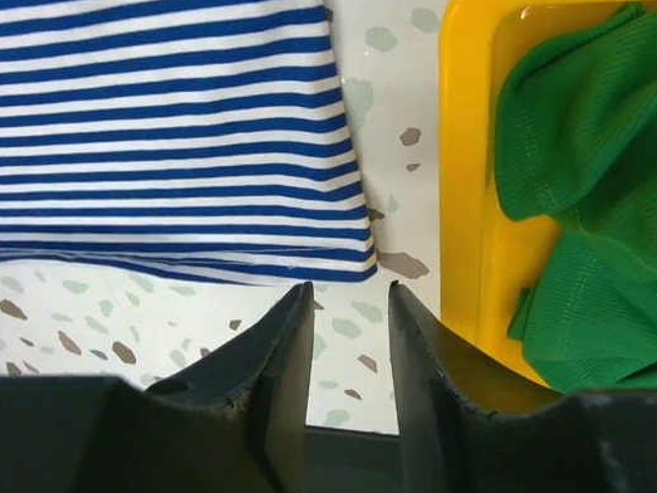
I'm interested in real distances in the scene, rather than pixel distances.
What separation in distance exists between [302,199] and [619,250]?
121mm

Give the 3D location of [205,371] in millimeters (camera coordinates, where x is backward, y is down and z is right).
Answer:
(-83, 21, -20)

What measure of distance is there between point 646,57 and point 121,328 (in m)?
0.290

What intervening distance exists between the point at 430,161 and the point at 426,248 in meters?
0.040

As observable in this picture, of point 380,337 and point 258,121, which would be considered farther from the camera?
point 380,337

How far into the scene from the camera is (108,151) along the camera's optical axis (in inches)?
8.95

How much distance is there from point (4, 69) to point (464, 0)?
0.680 feet

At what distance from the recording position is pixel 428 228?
20.5cm

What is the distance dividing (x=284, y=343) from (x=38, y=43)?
18.7 cm

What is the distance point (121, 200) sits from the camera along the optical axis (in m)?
0.242

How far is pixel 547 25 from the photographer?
14.9 cm

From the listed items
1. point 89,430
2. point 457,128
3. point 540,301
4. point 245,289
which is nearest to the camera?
point 89,430

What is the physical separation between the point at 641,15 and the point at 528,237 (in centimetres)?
8.5

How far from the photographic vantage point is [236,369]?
8.4cm

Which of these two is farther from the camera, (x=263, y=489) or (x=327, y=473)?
(x=327, y=473)

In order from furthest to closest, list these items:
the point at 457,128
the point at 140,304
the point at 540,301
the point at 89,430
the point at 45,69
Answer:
1. the point at 140,304
2. the point at 45,69
3. the point at 540,301
4. the point at 457,128
5. the point at 89,430

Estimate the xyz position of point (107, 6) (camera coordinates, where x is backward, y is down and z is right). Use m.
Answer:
(-0.188, -0.091, -0.084)

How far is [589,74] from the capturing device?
131mm

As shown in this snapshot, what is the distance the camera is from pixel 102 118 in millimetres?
218

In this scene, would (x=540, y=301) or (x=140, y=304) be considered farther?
(x=140, y=304)

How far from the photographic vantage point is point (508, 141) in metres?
0.151

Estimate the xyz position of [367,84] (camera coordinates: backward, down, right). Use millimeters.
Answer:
(-179, -59, 14)

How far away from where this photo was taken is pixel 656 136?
120mm
